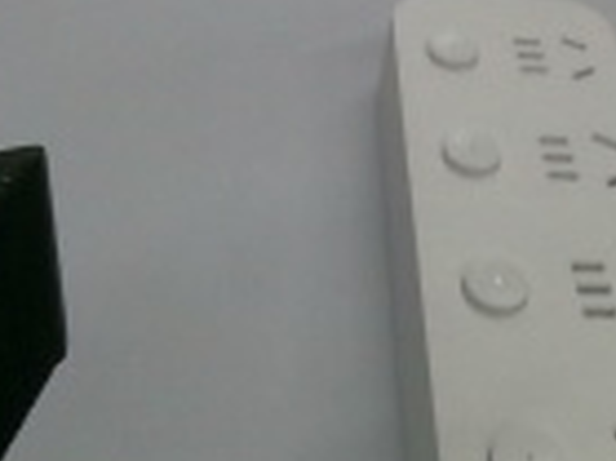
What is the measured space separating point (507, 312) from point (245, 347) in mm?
65

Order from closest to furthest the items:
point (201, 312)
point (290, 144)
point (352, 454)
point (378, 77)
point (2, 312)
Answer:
point (2, 312)
point (352, 454)
point (201, 312)
point (290, 144)
point (378, 77)

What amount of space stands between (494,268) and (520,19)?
0.100 meters

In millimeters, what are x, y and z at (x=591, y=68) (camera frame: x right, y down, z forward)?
(81, -46, 265)

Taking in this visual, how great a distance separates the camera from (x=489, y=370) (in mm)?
197

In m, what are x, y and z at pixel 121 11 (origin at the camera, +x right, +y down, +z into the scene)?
(-0.062, -0.074, 0.325)

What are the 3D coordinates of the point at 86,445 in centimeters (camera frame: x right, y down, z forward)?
(-4.7, 4.6, 21.6)

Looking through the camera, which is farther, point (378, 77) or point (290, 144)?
point (378, 77)

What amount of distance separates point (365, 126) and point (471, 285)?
0.307 feet

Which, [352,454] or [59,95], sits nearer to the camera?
[352,454]

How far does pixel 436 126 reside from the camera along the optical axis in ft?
0.805

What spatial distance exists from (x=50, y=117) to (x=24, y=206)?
8.01 inches

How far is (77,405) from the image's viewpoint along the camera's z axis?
0.222 m

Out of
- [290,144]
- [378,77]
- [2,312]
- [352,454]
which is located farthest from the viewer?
[378,77]

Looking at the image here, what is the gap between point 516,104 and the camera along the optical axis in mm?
253

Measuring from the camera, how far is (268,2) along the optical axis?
0.332 metres

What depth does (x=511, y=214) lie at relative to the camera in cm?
22.6

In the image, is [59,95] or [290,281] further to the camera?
[59,95]

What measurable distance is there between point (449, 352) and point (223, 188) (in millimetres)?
95

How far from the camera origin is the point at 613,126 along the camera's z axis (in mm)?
248

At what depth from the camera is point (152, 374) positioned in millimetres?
229

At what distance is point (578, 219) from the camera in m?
0.226

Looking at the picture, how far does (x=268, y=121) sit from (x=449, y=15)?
0.063 meters
